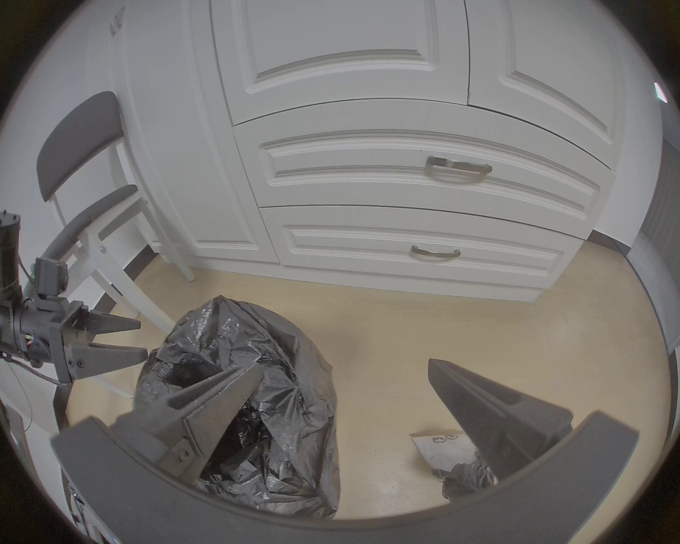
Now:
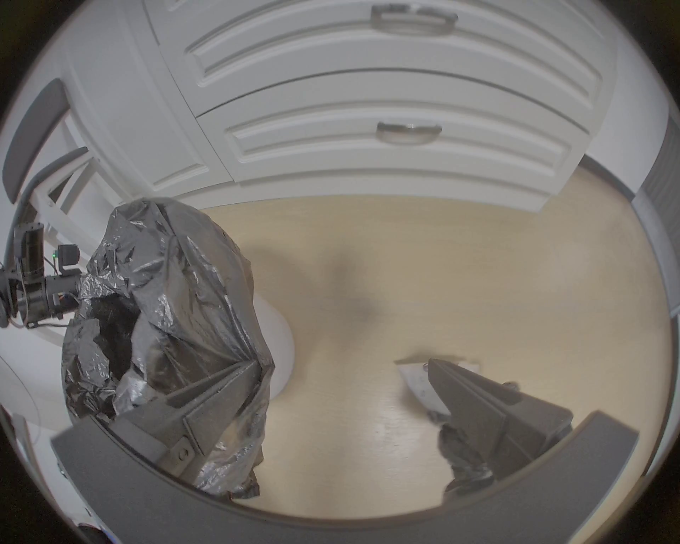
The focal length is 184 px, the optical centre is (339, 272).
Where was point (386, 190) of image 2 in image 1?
[408, 289]
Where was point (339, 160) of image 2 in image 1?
[376, 266]
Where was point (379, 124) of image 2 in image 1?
[413, 247]
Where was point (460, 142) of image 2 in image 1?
[472, 261]
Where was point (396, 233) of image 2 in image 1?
[415, 329]
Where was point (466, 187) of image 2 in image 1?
[474, 289]
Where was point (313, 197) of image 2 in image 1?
[347, 288]
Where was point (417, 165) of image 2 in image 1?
[437, 276]
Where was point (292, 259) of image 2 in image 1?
[329, 344]
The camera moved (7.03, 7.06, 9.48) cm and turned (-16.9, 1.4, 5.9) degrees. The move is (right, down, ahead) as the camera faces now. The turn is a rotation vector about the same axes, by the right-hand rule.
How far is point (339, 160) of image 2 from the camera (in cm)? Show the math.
Same point in image 1: (376, 266)
Lens distortion: too large to triangulate
Depth ≈ 33.0 cm
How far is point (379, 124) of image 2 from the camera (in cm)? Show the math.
Same point in image 1: (413, 247)
Lens distortion: too large to triangulate
Depth ≈ 25.5 cm
